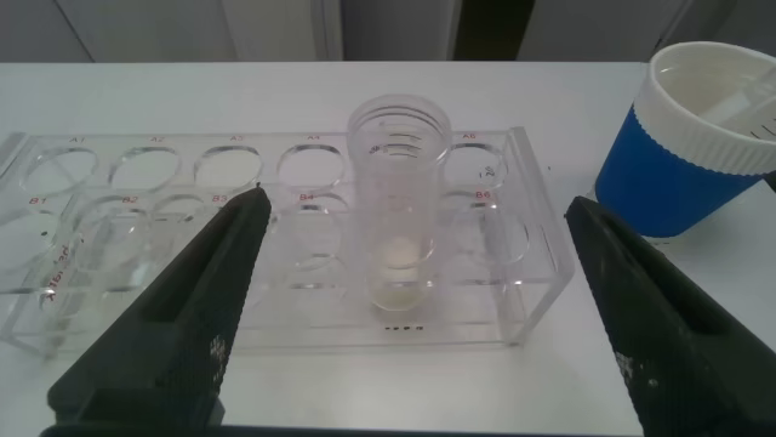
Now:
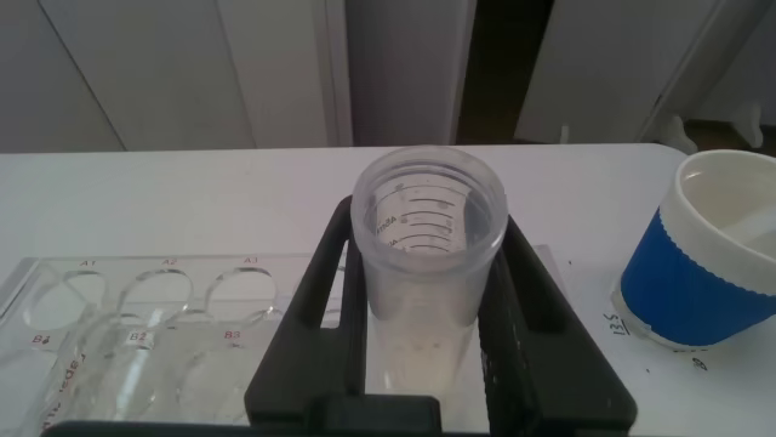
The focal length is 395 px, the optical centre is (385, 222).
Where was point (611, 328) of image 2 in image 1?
hidden
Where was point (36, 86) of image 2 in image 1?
[2, 8]
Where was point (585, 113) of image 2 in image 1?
[582, 54]
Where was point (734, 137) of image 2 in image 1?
hidden
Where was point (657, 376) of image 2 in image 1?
hidden
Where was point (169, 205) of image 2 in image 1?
[154, 109]
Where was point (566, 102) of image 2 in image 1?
[564, 41]
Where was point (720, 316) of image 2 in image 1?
[684, 202]
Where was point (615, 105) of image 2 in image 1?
[613, 45]
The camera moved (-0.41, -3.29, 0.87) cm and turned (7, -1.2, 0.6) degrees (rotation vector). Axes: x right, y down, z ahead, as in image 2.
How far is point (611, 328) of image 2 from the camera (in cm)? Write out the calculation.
Same point in image 1: hidden, so can't triangulate
Depth ≈ 23.1 cm
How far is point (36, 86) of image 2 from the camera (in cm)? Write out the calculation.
Same point in image 1: (2, 8)
Lens distortion: small
Corrected for the turn = (2, 8) rotated by (-7, 1.2, -0.6) degrees = (36, 74)
Parallax in y = 74 − 86 = -12 px
Pixels from centre = 74 − 222 = -148 px
Depth = (focal length × move down − pixels from centre × move ahead) / parallax = (395 × (-3.29) − (-148) × 0.87) / (-12) = (-1299.55 − (-128.76)) / (-12) = -1170.79 / (-12) = 97.6 cm
